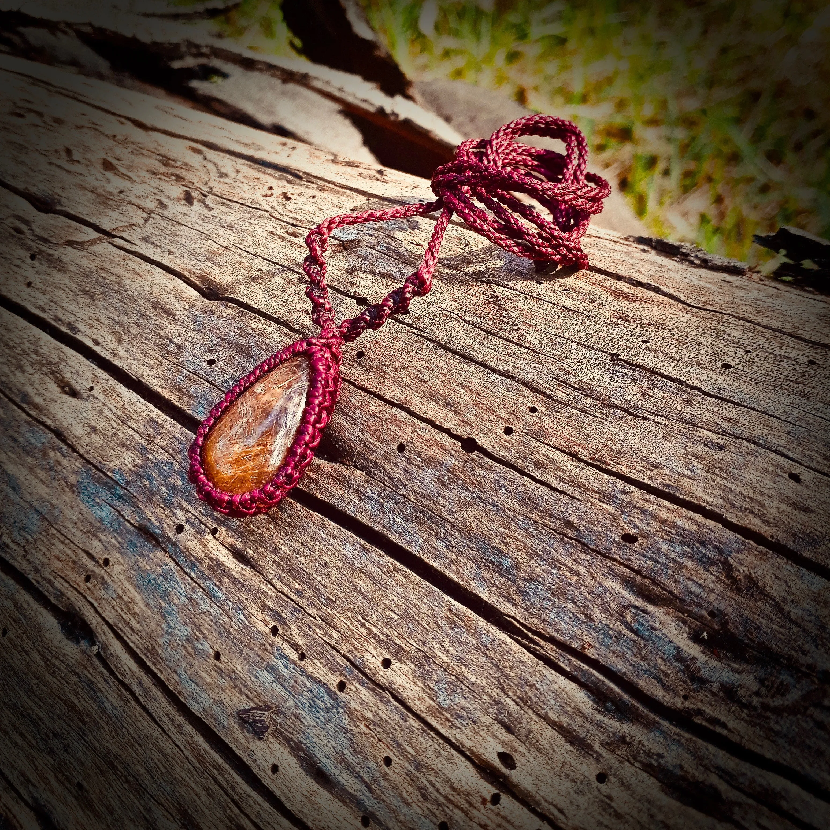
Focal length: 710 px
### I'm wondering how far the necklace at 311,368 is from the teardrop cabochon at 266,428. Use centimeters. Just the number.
1.6

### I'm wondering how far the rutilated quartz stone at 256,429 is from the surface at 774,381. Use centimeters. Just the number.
10.8

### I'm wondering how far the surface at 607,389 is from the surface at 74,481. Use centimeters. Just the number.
11.9

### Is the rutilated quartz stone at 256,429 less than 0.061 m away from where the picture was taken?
no

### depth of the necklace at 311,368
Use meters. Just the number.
0.149

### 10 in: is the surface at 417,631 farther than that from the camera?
no

